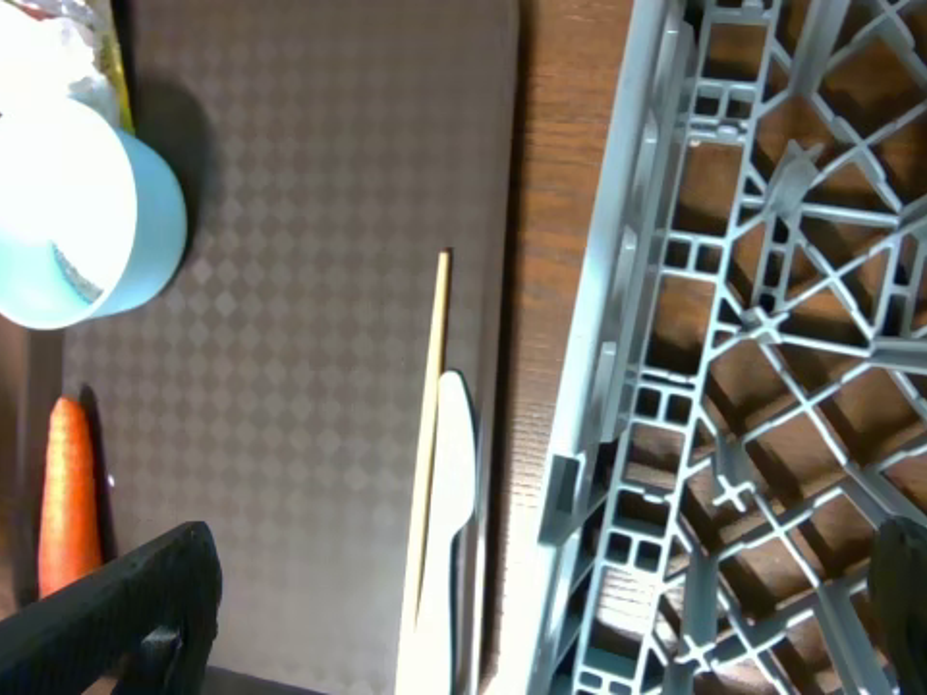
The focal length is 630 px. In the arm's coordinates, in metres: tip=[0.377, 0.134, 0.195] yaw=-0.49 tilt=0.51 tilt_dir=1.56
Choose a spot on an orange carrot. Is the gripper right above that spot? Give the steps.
Orange carrot: pixel (68, 551)
Spot straight below the gripper: (662, 429)
Offset right in the picture ≈ -0.333 m
Offset up in the picture ≈ -0.078 m
Picture right, in the arm's axes = (cos(yaw), sin(yaw)) = (cos(-0.49), sin(-0.49)) = (0.882, -0.471)
Picture up, in the arm's axes = (-sin(yaw), cos(yaw)) = (0.471, 0.882)
Move = offset right * picture right + offset up * picture up = -0.333 * (0.882, -0.471) + (-0.078) * (0.471, 0.882) = (-0.330, 0.088) m
Target = tip + move = (0.377, 0.134) + (-0.330, 0.088) = (0.047, 0.222) m
Length of the move = sqrt((-0.330)^2 + 0.088^2) = 0.342 m
Lined up (within 0.02 m)? 0.342 >= 0.02, so no
